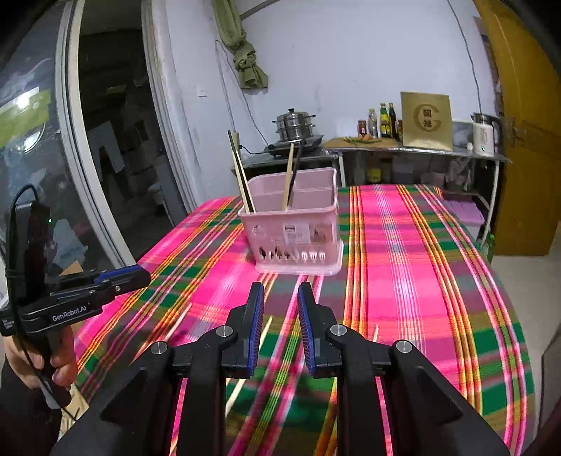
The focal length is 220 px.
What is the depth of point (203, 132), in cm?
117.8
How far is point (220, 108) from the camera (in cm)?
125.3
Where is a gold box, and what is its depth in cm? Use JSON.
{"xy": [427, 114], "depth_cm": 77.7}
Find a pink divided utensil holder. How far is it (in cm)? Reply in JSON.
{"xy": [298, 239], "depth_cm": 31.0}
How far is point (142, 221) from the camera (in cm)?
273.7
